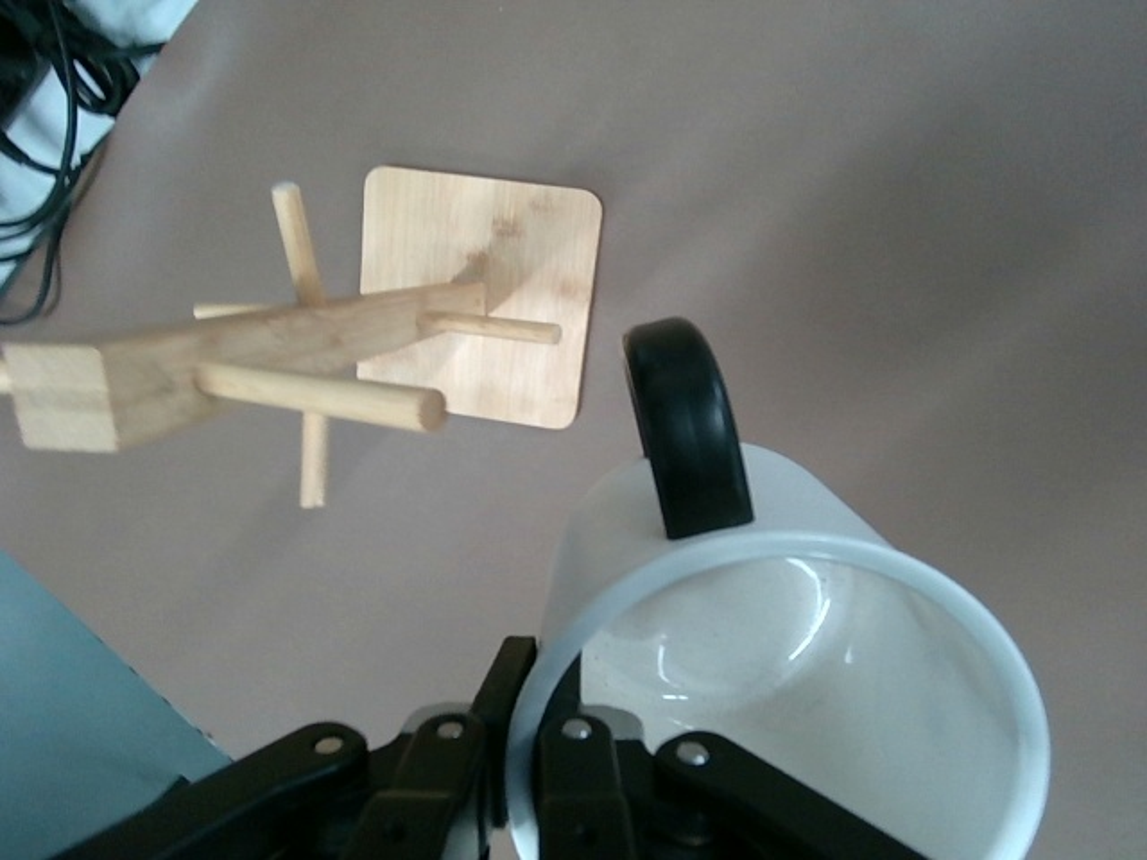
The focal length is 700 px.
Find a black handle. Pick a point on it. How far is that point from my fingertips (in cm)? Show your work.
Where the fingertips would meet: pixel (535, 700), depth ~ 16.4 cm
Black handle: pixel (687, 429), depth ~ 11.7 cm
Ahead = object depth - fingertip depth = 11.7 - 16.4 = -4.7 cm
Right of the fingertips ~ 2.8 cm
Down from the fingertips ~ -6.4 cm
Straight-line distance = sqrt(ahead**2 + right**2 + down**2) = sqrt((-4.7)**2 + 2.8**2 + (-6.4)**2) = 8.4 cm
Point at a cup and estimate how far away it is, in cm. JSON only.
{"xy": [775, 627], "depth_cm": 19.9}
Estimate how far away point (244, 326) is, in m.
0.207
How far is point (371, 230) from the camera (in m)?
0.471
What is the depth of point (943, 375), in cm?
45.4
